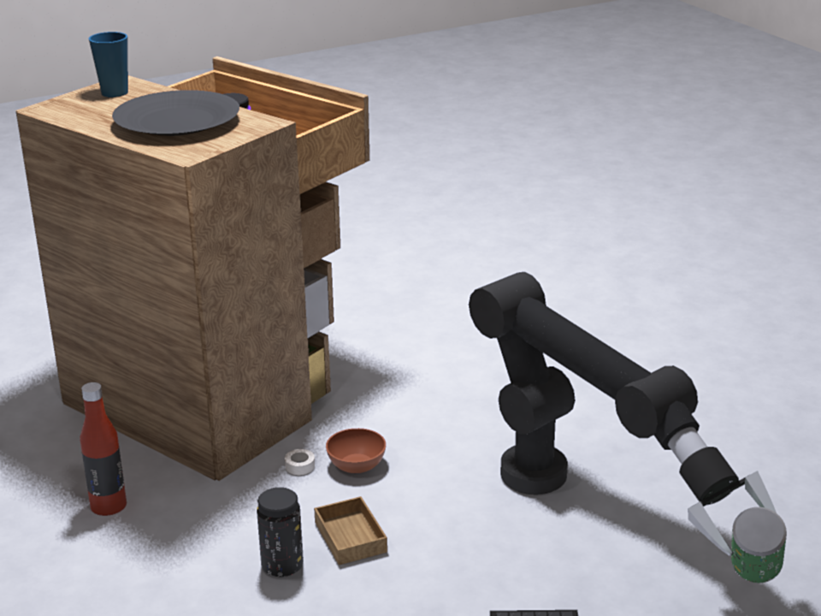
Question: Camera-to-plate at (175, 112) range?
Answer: Relative to the camera, the plate at (175, 112) sits at a depth of 2.19 m.

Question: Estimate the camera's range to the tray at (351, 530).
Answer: The distance between the lens and the tray at (351, 530) is 2.14 m.

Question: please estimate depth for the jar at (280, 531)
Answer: Relative to the camera, the jar at (280, 531) sits at a depth of 1.99 m.

